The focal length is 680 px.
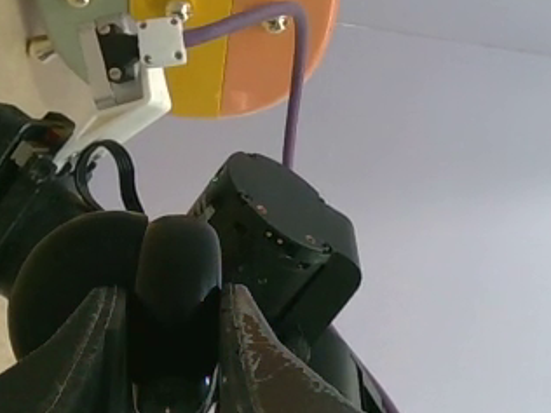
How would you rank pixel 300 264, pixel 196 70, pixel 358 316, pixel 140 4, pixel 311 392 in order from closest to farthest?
pixel 311 392
pixel 300 264
pixel 140 4
pixel 196 70
pixel 358 316

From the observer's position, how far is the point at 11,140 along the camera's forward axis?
263 millimetres

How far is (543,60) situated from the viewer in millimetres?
1001

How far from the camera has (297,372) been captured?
0.315 ft

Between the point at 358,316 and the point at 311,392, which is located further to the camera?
the point at 358,316

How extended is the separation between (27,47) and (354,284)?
418 mm

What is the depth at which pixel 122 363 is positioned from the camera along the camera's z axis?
5.06 inches

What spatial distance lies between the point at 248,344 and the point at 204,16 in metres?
0.449

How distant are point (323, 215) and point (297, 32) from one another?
0.914ft

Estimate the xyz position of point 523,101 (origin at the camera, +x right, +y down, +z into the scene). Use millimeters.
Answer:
(347, -148, 984)

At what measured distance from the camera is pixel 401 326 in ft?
2.937

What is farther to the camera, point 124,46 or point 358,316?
point 358,316

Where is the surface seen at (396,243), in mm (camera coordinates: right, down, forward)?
(158, 48, 918)

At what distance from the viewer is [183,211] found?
0.880 meters

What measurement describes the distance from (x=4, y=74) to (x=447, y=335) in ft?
2.089

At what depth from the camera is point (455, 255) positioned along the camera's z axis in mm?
924

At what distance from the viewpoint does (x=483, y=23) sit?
36.85 inches

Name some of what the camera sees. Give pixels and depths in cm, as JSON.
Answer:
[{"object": "black rounded charging case", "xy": [175, 267], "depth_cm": 14.0}]
